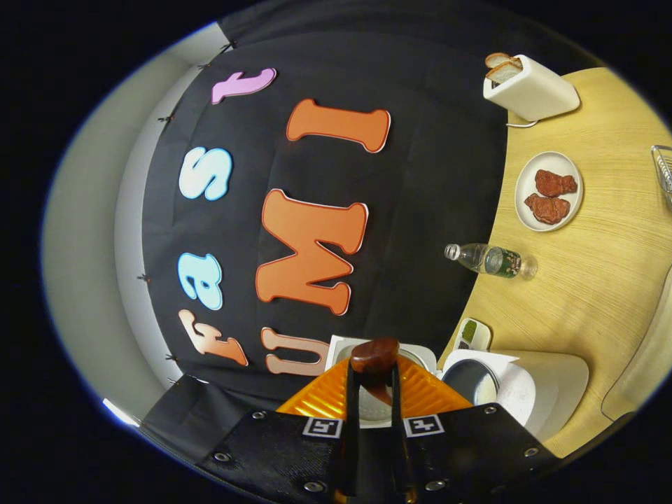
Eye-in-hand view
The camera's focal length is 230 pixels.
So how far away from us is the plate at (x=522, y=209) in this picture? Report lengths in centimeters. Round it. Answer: Somewhere near 39 cm.
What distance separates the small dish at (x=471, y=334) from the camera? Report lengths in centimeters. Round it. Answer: Looks like 54 cm.
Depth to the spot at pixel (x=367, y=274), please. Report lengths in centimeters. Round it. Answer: About 65 cm.
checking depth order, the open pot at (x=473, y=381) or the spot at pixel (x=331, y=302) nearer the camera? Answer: The open pot at (x=473, y=381) is closer to the camera.
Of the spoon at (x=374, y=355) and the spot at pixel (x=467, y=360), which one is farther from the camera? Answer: It's the spot at pixel (x=467, y=360).
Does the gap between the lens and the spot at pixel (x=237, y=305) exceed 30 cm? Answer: yes
